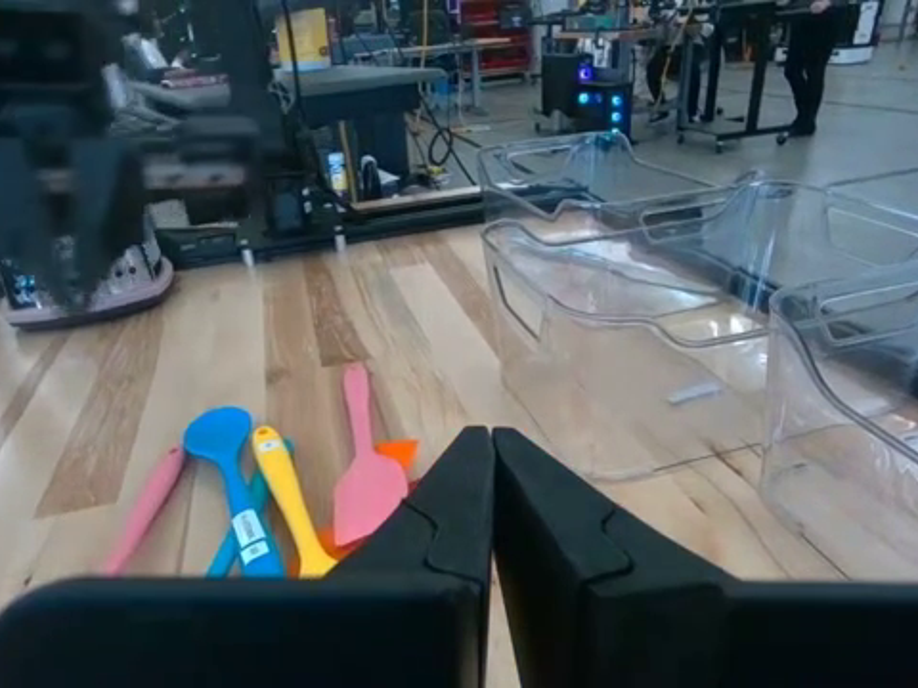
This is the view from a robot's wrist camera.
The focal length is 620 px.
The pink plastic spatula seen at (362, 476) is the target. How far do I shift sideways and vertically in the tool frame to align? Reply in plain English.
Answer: To center the pink plastic spatula seen at (362, 476) on the tool axis, the gripper moves 5.0 cm left and 12.1 cm down.
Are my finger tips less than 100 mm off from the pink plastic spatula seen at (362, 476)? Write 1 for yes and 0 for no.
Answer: 0
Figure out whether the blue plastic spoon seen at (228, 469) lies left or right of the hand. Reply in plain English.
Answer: The blue plastic spoon seen at (228, 469) lies to the gripper's left.
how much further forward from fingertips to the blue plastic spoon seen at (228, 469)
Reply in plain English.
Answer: Ignoring sideways offset, the blue plastic spoon seen at (228, 469) is ahead of the fingertips along the tool axis by 21.0 cm.
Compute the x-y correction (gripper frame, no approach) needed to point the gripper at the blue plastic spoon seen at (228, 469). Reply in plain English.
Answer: The sideways and vertical offset from the gripper's axis to the blue plastic spoon seen at (228, 469) is 12.9 cm left and 13.1 cm down.
